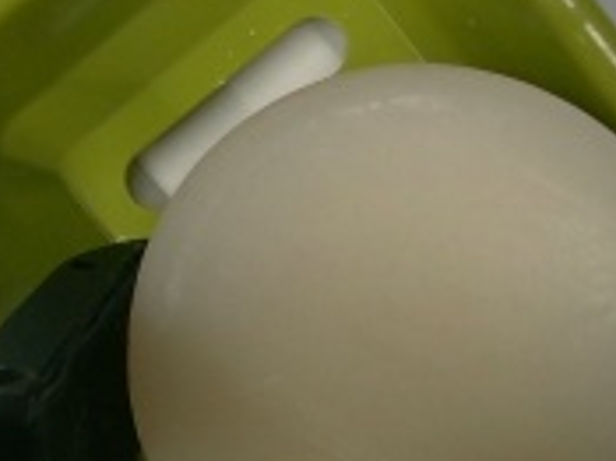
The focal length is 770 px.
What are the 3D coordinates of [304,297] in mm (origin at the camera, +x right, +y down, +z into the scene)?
(0, 7, 75)

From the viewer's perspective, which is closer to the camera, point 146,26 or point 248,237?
point 248,237

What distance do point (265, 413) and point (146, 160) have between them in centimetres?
6.2

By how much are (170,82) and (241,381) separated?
61 millimetres

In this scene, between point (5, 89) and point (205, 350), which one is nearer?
point (205, 350)

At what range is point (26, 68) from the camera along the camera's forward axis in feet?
0.36

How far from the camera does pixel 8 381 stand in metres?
0.07

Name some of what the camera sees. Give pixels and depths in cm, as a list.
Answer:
- cream ball [424, 353]: 7.4 cm

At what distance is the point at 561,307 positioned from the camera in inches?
2.85

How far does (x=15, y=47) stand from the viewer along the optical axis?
104 millimetres

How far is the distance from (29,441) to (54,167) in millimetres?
66

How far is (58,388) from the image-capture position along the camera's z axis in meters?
0.07

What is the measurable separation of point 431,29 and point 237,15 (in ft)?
0.10

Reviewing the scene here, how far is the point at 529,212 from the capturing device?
7.3cm

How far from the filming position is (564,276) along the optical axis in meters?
0.07

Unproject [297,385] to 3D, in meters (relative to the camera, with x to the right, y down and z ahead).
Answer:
(-0.001, 0.015, 0.076)

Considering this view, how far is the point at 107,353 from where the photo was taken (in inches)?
3.06

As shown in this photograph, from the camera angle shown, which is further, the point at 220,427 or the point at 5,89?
the point at 5,89
